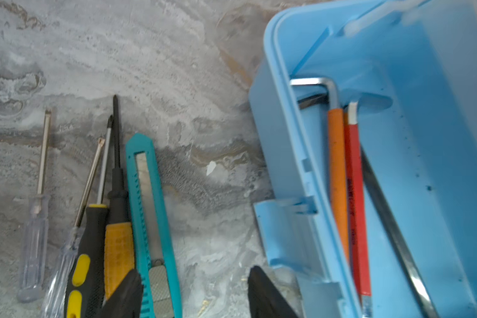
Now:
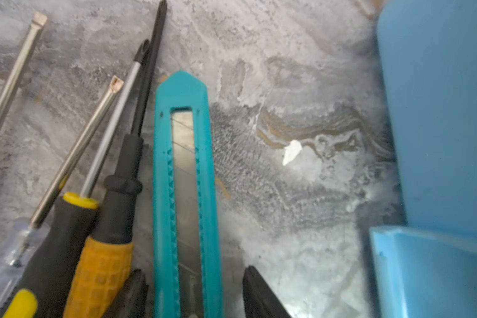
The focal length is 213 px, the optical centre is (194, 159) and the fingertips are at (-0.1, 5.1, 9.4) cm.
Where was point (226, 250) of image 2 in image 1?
[179, 226]
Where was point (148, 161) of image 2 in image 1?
[126, 180]
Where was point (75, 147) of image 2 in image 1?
[89, 178]
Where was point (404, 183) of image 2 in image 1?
[270, 177]
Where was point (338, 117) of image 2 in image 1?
[235, 145]
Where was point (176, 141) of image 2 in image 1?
[139, 169]
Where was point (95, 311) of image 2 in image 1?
[119, 256]
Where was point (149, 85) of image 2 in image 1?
[118, 139]
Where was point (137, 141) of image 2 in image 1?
[119, 171]
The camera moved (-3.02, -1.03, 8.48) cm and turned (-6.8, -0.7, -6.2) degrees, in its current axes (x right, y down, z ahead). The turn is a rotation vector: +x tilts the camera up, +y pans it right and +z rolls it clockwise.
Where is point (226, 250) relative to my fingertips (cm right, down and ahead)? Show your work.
Match in image 1: (179, 226)
Lens distortion: small
With the camera's turn undone = (179, 226) rotated by (6.8, 0.7, 6.2) degrees = (176, 197)
Disparity in y = 197 − 250 = -53 px
Pixels from centre = 197 − 159 = 38 px
Depth = (focal length × move down − pixels from centre × move ahead) ÷ disparity = (213 × (-1.03) − 38 × 8.48) ÷ (-53) = (-219.39 − 322.24) ÷ (-53) = -541.63 ÷ (-53) = 10.2 cm
Right of the camera ≈ 1.5 cm
Down from the camera ≈ 4.1 cm
Offset = (right, down, depth) − fingertips = (1.5, 4.1, 10.2) − (-0.1, 5.1, 9.4) = (1.6, -1.0, 0.8) cm
Between the fingers? maybe
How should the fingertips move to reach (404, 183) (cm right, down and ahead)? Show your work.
Match in image 1: (270, 177)
Lens distortion: small
With the camera's turn undone = (270, 177) rotated by (6.8, 0.7, 6.2) degrees = (272, 160)
Disparity in x = 272 − 404 = -132 px
Pixels from centre = 272 − 194 = 78 px
Depth = (focal length × move right − pixels from centre × move ahead) ÷ disparity = (213 × (-3.02) − 78 × 8.48) ÷ (-132) = (-643.26 − 661.44) ÷ (-132) = -1304.7 ÷ (-132) = 9.9 cm
Right of the camera = (x − centre x) × depth ÷ focal length = (404 − 194) × 9.9 ÷ 213 = 9.8 cm
Down from the camera = (y − centre y) × depth ÷ focal length = (183 − 159) × 9.9 ÷ 213 = 1.1 cm
Offset = (right, down, depth) − fingertips = (9.8, 1.1, 9.9) − (-0.1, 5.1, 9.4) = (9.9, -4.0, 0.5) cm
Between the fingers? no
